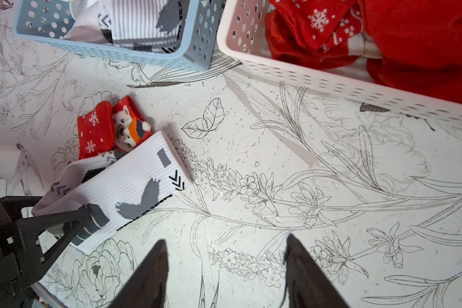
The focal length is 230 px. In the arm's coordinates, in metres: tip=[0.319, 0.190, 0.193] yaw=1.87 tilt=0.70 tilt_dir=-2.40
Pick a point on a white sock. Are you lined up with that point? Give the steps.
White sock: pixel (134, 184)
Where the gripper would land, going straight down: (281, 194)
Gap right in the picture ≈ -0.189 m
Gap up in the picture ≈ 0.006 m
Picture right, in the arm's axes = (cos(yaw), sin(yaw)) = (cos(1.87), sin(1.87)) = (-0.295, 0.956)
Picture up, in the arm's axes = (-sin(yaw), cos(yaw)) = (-0.956, -0.295)
Move = gap right × picture right + gap up × picture up = -0.189 × (-0.295, 0.956) + 0.006 × (-0.956, -0.295) = (0.050, -0.182) m
Target = tip + move = (0.319, 0.190) + (0.050, -0.182) = (0.369, 0.008) m
Length of the move = √(0.050² + (-0.182)²) = 0.189 m
Lined up (within 0.02 m)? 0.189 ≥ 0.02, so no
